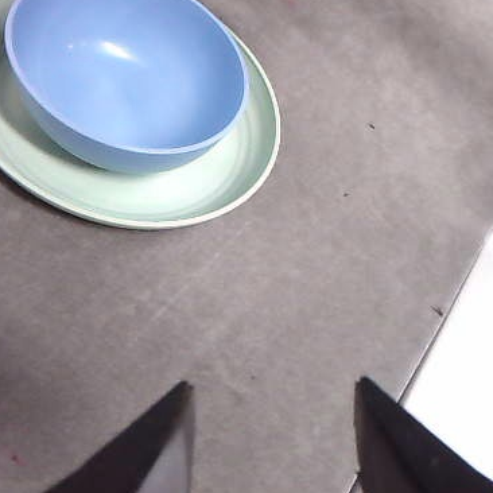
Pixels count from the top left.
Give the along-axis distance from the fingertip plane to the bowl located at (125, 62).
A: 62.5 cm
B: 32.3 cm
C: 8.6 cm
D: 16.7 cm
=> B
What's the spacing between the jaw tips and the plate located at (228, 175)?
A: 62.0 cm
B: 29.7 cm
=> B
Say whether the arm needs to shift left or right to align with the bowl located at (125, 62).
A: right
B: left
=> B
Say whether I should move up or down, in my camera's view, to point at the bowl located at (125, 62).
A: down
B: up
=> B
